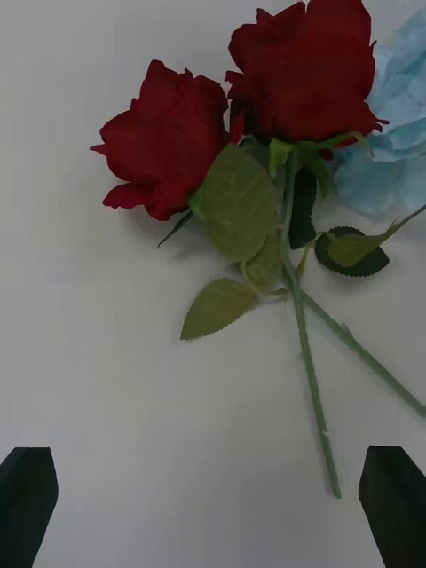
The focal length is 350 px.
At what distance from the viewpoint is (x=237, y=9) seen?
228 millimetres

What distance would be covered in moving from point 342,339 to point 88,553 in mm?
235

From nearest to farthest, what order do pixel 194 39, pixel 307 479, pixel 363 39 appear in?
pixel 363 39, pixel 194 39, pixel 307 479

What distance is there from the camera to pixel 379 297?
0.251 m

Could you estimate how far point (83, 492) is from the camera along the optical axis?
239 mm

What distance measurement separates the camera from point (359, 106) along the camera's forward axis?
173 mm

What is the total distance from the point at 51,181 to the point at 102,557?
26.2 cm

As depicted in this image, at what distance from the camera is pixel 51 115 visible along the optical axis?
0.725 ft

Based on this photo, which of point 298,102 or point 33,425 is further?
point 33,425

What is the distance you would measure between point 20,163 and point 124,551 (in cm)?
27.5

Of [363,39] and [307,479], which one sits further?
[307,479]

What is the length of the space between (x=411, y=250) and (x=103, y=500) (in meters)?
0.282

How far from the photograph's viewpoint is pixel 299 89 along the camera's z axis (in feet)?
0.549

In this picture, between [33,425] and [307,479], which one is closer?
[33,425]

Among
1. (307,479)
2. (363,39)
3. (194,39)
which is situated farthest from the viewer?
(307,479)

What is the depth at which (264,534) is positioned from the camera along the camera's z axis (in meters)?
0.254

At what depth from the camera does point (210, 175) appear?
0.601ft

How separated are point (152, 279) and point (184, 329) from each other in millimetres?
40

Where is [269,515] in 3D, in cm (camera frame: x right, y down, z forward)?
(4.3, 17.0, 25.3)

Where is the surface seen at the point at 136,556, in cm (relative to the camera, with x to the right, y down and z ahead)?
(-5.3, 19.4, 24.5)

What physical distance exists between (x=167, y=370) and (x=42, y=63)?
21.5cm

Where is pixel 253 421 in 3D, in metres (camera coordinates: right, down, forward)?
(0.030, 0.098, 0.247)

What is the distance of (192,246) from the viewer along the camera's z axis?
0.772 ft
